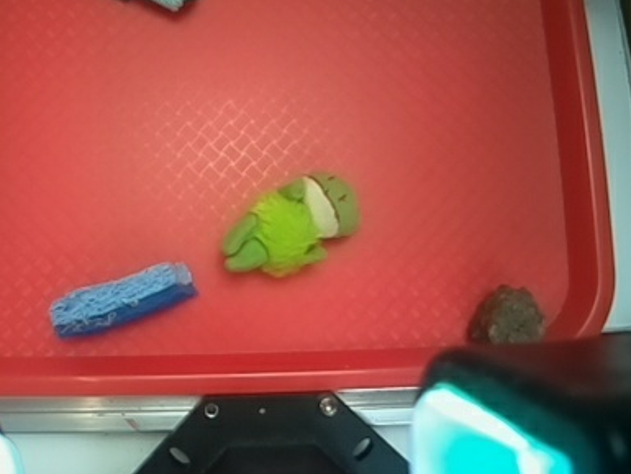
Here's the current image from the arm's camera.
What's the distance from my viewpoint to the red tray at pixel (218, 35)?
Answer:
308 mm.
what's the real distance the spot at pixel (194, 95) to the red tray at pixel (218, 35)
Answer:
39 mm.
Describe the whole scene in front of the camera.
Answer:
A red tray with a textured surface holds a green frog-like toy near the middle, a blue fuzzy-topped block at the lower left and a rough brown lump at the lower right. Part of another object shows at the top edge. Black gripper parts, one with a bright cyan glow, are visible along the bottom.
What is the distance between the camera and the spot at pixel (204, 425)?
Answer:
280 mm.
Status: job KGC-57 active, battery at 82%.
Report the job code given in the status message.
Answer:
KGC-57
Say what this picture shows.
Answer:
It shows a few small objects, including a green toy and a blue fuzzy block, on a red tray seen from above a gripper.
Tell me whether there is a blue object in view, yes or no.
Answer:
Yes, there is.
